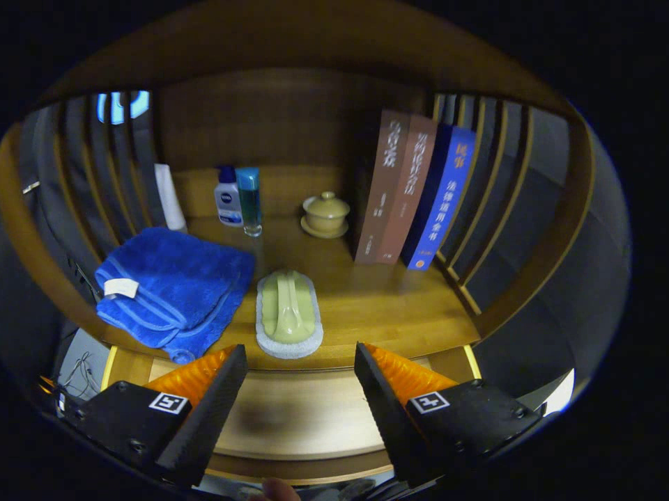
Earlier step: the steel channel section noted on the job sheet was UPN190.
Distance of the green scrubbing brush near <289, 314> relative to the folded blue towel near <174, 291>? Round it.
Answer: 13 cm.
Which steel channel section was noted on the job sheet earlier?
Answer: UPN190
The open drawer near <298, 417> is further than the folded blue towel near <174, 291> by how much? Round it.
Answer: 4 cm.
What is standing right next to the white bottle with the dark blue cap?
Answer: A clear bottle with a teal top stands right next to it.
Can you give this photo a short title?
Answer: Household items on a wooden shelf
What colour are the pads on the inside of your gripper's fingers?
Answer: Orange
Which is nearer in depth, the worktop near <382, 306> or the lidded cup near <326, 214>?
Answer: The worktop.
